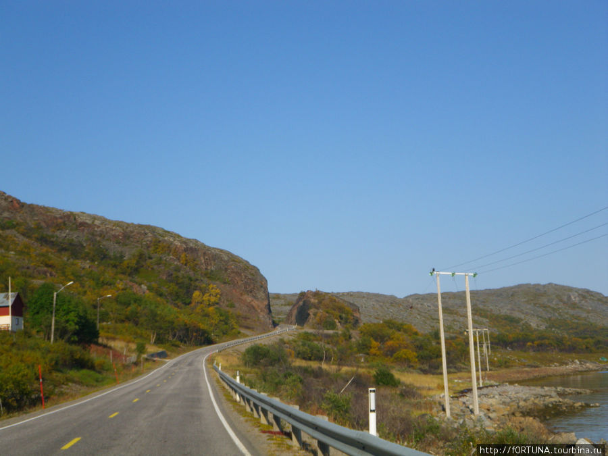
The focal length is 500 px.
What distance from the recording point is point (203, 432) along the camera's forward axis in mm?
11883

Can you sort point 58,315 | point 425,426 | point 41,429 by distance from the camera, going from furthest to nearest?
point 58,315, point 425,426, point 41,429

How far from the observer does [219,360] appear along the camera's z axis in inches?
2255

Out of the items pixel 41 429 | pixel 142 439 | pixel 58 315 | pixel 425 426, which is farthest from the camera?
pixel 58 315

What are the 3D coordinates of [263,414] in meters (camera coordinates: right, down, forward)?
(-1.17, 5.32, 14.18)

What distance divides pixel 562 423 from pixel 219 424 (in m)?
31.5

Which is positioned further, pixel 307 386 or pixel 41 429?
pixel 307 386

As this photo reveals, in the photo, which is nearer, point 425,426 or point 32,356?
point 425,426

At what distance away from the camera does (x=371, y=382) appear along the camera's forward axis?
51.3m

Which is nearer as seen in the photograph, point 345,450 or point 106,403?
point 345,450

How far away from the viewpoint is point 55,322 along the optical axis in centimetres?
5400

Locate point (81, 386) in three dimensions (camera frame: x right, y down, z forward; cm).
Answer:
(-1668, 1184, 3722)

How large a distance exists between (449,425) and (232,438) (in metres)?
17.3

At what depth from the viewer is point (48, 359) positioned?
127ft

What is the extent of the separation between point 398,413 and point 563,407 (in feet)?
101

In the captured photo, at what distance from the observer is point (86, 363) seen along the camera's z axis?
4628 cm

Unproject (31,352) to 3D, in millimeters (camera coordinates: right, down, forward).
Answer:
(-21023, 9587, 38312)

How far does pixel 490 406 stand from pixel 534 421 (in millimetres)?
13252

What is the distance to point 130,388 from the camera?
98.2 feet

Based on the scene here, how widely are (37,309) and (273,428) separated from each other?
53.2 m

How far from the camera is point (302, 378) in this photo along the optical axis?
3462 centimetres

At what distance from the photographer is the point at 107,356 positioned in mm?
56750

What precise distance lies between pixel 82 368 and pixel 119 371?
6.01 metres
